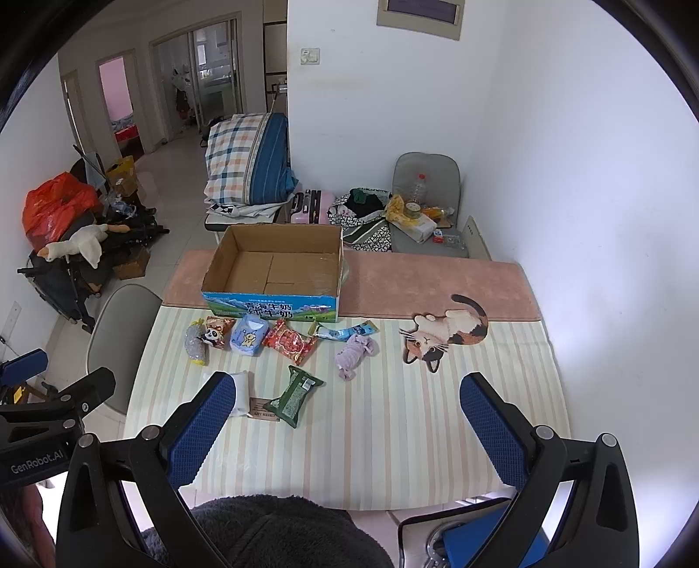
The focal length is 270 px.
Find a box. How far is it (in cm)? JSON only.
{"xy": [273, 271], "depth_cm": 76.9}
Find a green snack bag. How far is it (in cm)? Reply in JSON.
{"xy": [285, 407], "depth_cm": 51.5}
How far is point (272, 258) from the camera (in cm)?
80.1
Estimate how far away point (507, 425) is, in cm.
7.3
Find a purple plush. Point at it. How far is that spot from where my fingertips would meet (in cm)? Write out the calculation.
Where the fingertips would meet: at (349, 371), depth ≈ 12.9 cm
Purple plush: at (348, 359), depth ≈ 59.5 cm
Ahead = object depth - fingertip depth = 59.5 - 12.9 = 46.6 cm
Right of the fingertips ≈ 0.2 cm
Down from the fingertips ≈ 10.4 cm
Distance = √(ahead² + right² + down²) = √(46.6² + 0.2² + 10.4²) = 47.7 cm
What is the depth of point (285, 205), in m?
1.434
